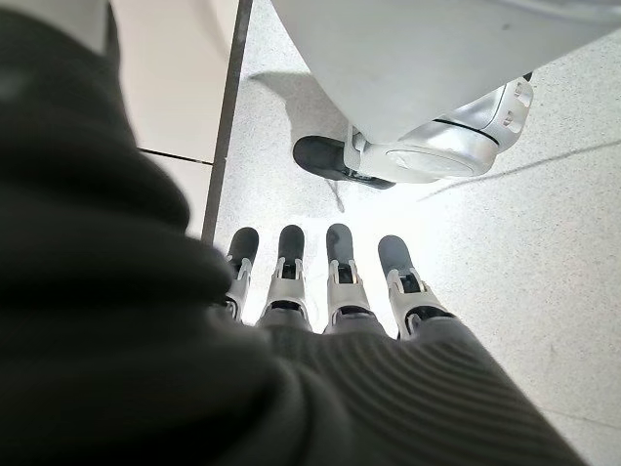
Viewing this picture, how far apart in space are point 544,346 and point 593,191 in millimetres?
261

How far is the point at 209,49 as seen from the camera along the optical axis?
1.271ft

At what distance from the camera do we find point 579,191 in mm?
482

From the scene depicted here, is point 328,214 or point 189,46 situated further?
point 328,214

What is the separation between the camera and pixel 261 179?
54.2cm

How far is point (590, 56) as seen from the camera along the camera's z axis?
0.460 m

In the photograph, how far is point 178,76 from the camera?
345 mm

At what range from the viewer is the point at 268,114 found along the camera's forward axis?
20.70 inches

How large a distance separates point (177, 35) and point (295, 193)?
29.4cm

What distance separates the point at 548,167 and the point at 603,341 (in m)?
0.302

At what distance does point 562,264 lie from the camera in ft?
1.632

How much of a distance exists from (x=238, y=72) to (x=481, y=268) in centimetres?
54.2

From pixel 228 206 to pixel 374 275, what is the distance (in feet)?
1.005

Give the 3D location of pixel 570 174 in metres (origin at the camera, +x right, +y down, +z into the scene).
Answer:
(0.402, -0.091, 0.482)

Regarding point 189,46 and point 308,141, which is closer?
point 189,46

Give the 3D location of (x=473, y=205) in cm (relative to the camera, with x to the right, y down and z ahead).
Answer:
(26.8, -4.5, 50.8)

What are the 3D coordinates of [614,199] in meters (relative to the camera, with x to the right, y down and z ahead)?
(0.466, -0.051, 0.474)

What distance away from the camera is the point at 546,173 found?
487mm

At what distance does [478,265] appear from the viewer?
51.9cm

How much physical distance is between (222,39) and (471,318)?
601 millimetres

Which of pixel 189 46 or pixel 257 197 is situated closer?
pixel 189 46
